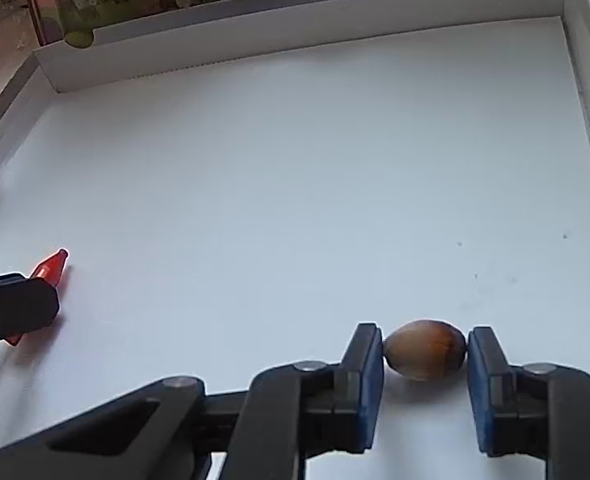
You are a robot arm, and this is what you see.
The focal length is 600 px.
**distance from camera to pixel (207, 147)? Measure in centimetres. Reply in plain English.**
Pixel (207, 147) is at a depth of 27cm.

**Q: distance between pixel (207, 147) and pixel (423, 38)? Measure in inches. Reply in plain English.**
Taking depth into account, pixel (207, 147) and pixel (423, 38) are 4in apart.

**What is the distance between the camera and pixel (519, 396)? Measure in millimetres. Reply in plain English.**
Measured from the camera, pixel (519, 396) is 96mm away.

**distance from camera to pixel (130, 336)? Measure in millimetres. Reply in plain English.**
From the viewpoint of this photo, pixel (130, 336) is 218mm away.

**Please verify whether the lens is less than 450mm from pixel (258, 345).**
yes

